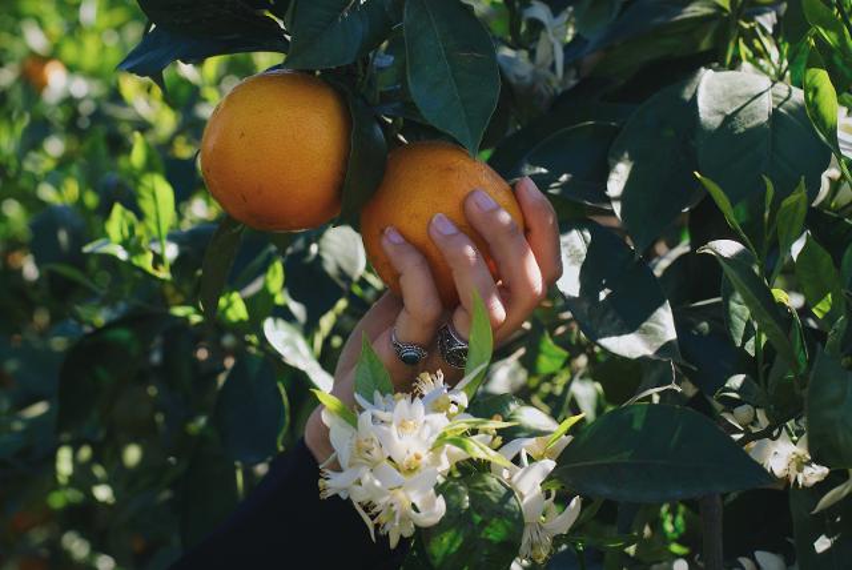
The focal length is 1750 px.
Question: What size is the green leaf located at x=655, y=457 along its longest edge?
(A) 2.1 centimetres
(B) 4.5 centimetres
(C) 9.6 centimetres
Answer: C

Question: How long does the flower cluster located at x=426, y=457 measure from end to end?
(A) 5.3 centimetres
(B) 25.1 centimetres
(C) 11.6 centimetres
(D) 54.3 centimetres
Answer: C

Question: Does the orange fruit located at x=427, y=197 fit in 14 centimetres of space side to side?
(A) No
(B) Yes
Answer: B

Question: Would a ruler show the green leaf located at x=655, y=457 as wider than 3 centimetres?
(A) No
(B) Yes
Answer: B

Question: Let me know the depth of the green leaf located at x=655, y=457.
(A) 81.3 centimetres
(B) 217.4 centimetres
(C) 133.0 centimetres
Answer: A

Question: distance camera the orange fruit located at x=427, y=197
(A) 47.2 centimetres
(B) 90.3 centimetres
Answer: B

